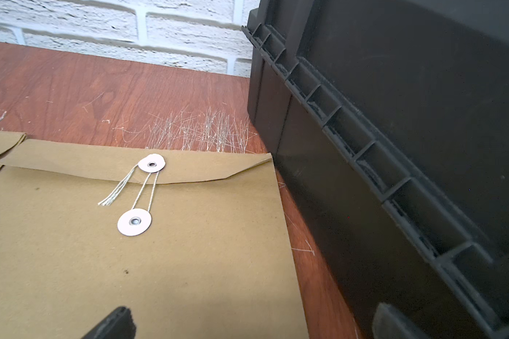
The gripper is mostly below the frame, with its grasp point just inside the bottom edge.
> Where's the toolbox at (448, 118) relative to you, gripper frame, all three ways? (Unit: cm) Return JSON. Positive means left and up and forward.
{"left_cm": -7.7, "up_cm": 6.5, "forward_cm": 3.6}
